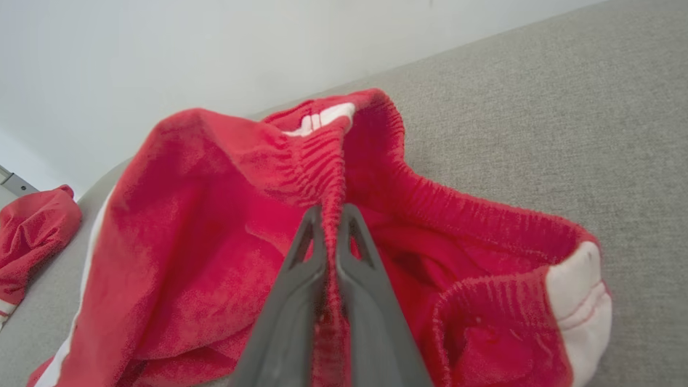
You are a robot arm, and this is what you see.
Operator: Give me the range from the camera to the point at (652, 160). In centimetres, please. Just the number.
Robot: 15
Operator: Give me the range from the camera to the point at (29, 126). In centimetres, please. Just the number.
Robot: 89
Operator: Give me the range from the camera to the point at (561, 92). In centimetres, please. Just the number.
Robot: 21
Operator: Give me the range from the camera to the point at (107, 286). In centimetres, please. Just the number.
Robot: 17
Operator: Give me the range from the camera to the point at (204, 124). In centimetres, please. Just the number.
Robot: 14
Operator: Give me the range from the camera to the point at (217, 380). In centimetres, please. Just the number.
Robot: 19
